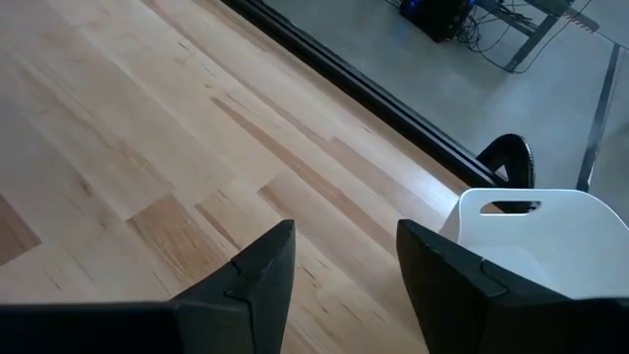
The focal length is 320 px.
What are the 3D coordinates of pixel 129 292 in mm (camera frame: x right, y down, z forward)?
(-126, 76, 207)

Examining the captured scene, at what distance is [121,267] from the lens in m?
0.214

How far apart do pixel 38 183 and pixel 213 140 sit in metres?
0.132

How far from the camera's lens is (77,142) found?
0.258 m

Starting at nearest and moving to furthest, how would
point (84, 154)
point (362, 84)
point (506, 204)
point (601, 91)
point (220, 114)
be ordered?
point (84, 154) < point (220, 114) < point (506, 204) < point (362, 84) < point (601, 91)

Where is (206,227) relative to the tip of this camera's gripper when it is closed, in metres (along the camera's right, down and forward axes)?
(-0.099, 0.021, 0.137)

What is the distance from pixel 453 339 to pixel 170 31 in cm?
41.9

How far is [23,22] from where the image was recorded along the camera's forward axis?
0.318 metres

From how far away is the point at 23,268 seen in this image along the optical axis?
19.8 cm

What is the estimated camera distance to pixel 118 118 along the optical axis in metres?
0.283

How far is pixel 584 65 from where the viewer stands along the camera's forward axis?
306.8cm

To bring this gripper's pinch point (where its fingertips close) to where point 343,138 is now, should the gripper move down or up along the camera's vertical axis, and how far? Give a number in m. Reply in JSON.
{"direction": "up", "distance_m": 0.060}

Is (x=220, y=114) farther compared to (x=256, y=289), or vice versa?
(x=220, y=114)

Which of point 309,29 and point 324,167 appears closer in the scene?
point 324,167

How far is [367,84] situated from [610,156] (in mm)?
2674

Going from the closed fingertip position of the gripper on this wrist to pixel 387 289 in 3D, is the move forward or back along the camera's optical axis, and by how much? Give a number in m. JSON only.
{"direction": "forward", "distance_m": 0.148}

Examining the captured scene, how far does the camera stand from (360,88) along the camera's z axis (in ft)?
1.251

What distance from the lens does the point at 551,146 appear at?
2.100 metres

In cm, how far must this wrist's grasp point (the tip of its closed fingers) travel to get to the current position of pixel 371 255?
17.3

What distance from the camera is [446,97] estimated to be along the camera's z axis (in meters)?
2.103

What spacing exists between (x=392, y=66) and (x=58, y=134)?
2.146m

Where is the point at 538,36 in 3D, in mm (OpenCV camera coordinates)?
(1664, -1072, 2422)

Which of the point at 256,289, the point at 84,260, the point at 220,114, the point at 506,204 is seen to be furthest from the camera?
the point at 506,204

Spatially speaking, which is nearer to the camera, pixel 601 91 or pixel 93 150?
pixel 93 150

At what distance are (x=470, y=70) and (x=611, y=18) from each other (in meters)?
2.342

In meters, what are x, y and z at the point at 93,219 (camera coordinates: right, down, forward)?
(-0.163, 0.031, 0.227)

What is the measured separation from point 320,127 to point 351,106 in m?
0.059
